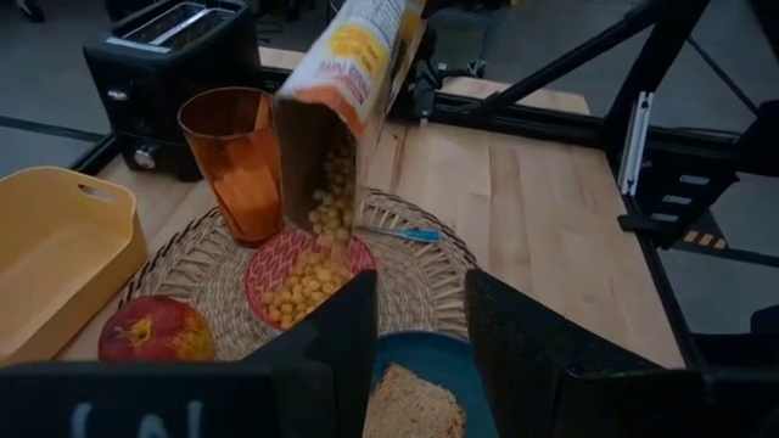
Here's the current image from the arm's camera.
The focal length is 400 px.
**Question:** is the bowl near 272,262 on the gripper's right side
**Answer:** No.

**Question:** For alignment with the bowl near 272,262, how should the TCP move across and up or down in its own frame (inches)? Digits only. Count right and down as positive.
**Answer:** -4.9, 4.2

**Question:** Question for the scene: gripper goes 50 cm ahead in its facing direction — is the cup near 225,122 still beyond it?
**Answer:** No.

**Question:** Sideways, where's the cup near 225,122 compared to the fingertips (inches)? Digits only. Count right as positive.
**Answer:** -7.1

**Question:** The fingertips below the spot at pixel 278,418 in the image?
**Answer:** No.

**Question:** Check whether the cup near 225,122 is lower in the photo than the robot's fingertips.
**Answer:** No.

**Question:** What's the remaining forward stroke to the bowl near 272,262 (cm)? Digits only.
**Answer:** 24.1

